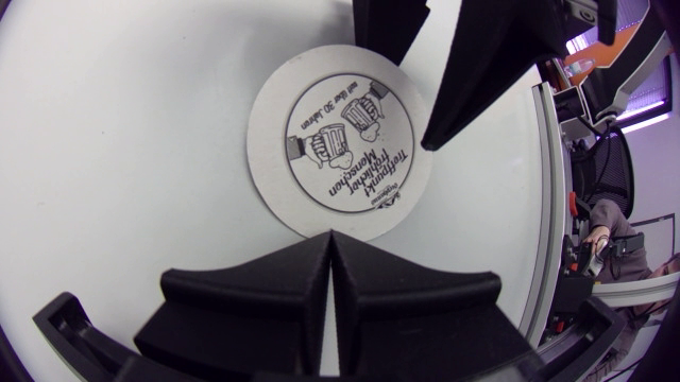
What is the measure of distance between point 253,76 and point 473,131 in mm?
179

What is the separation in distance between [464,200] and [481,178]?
3.4 cm

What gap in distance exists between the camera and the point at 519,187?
0.678 feet

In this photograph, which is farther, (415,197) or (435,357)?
(415,197)

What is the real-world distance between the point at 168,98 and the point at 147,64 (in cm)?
2.9

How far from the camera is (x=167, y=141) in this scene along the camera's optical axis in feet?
0.31

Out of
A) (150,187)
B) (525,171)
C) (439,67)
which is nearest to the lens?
(150,187)

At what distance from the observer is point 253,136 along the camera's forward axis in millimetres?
111

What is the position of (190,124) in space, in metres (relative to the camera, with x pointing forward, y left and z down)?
(0.100, 0.066, -0.023)

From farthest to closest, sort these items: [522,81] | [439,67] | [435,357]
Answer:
[522,81]
[439,67]
[435,357]

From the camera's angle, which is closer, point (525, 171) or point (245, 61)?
point (245, 61)

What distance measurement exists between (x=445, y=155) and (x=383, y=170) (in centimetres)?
6.0

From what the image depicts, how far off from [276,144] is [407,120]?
74 millimetres

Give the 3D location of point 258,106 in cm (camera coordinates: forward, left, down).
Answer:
(11.5, 3.5, -3.3)

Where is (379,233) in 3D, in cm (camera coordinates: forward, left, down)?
(13.5, -3.0, 3.6)

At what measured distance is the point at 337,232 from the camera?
11.7 cm

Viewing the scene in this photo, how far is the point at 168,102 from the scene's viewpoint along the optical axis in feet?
0.32

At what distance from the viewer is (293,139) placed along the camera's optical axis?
4.93 inches

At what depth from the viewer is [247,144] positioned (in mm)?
109

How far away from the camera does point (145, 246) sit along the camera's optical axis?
8.2cm

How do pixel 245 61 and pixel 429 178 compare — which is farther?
pixel 429 178

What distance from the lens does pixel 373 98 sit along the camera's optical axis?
0.424 ft

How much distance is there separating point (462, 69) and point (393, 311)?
0.276 ft
